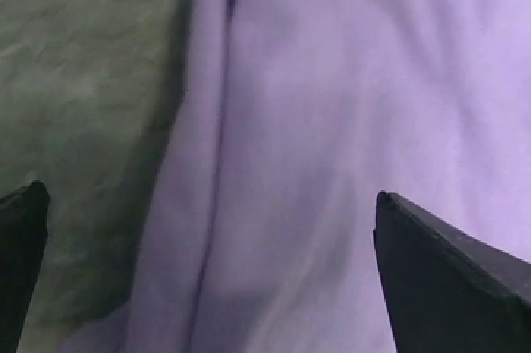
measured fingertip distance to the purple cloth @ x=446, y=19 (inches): 3.7
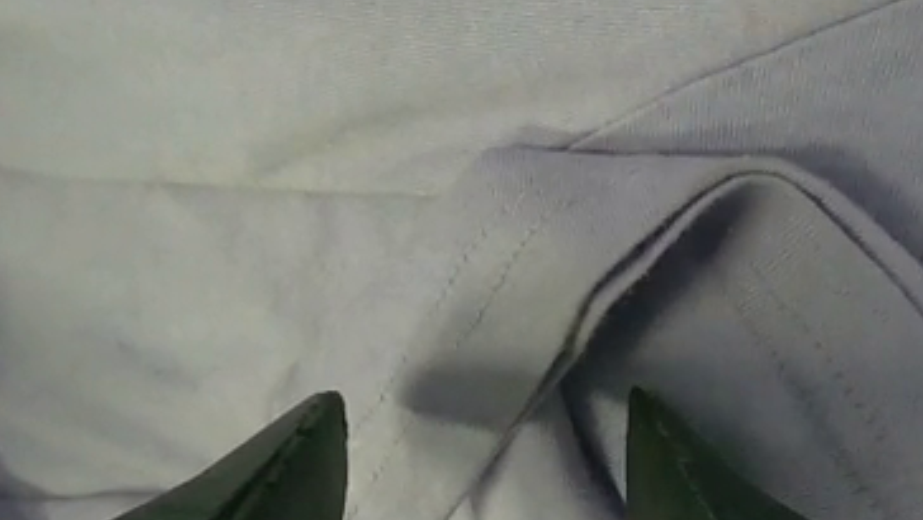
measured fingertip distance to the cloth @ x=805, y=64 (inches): 2.7
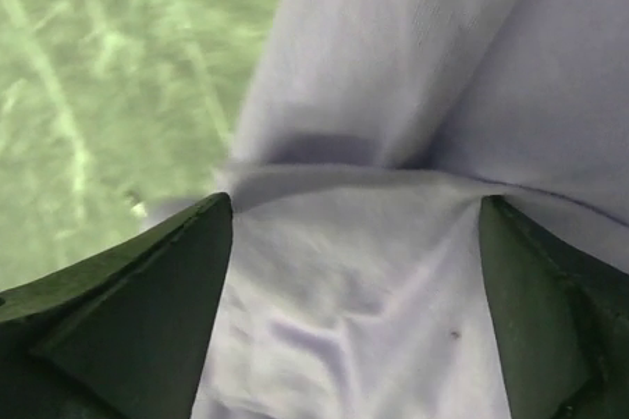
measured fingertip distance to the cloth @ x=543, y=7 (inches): 2.8
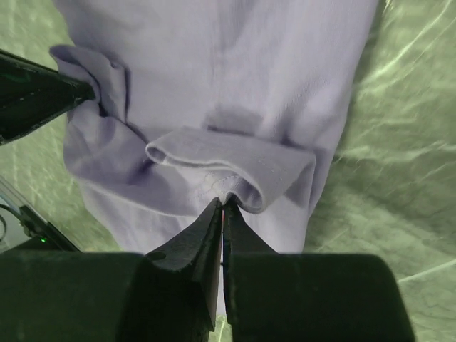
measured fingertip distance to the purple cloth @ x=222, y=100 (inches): 2.8
